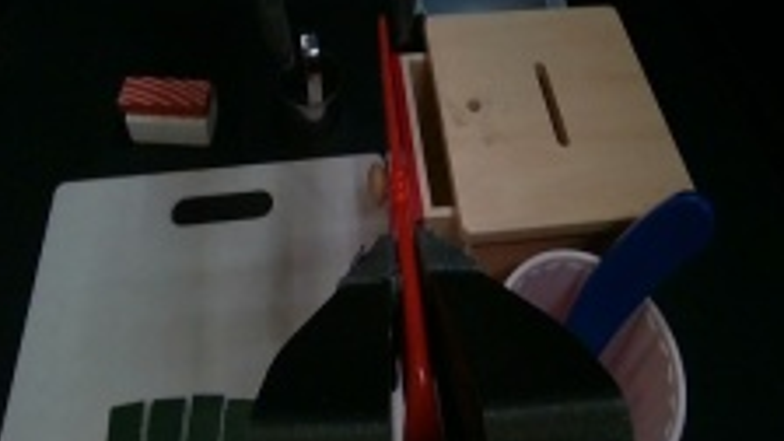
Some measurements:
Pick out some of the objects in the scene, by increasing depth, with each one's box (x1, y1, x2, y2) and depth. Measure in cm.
1. blue plastic utensil: [567, 189, 714, 354], 27.8 cm
2. wooden box: [402, 7, 693, 280], 35.7 cm
3. red and white block: [119, 77, 217, 147], 45.5 cm

